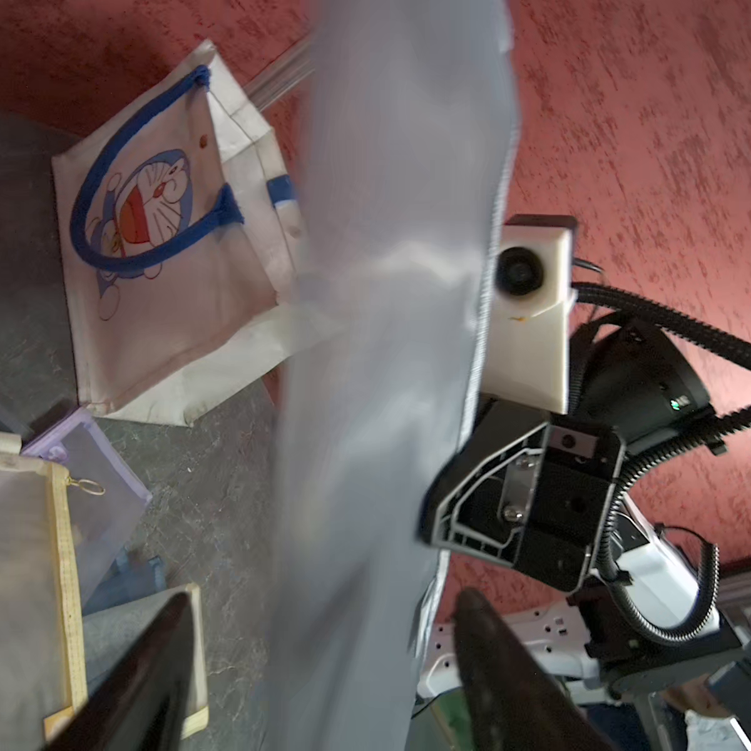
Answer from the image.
Prompt: I need to line up with the canvas bag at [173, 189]. How far sideways?
[A] right: 145 mm [B] left: 145 mm
Response: [B] left: 145 mm

Prompt: For the hand to aim right at the canvas bag, up or down according to its camera?
[A] up [B] down
Response: [A] up

Prompt: Still short of the canvas bag after the jaws advance 700 mm straight ahead?
[A] No [B] Yes
Response: [A] No

